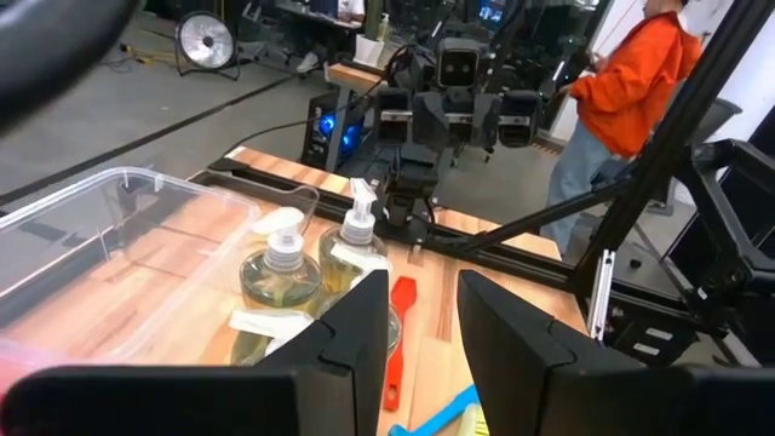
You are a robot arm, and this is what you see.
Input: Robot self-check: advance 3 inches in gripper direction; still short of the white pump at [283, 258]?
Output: yes
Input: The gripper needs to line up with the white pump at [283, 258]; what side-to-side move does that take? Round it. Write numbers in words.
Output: left: three inches
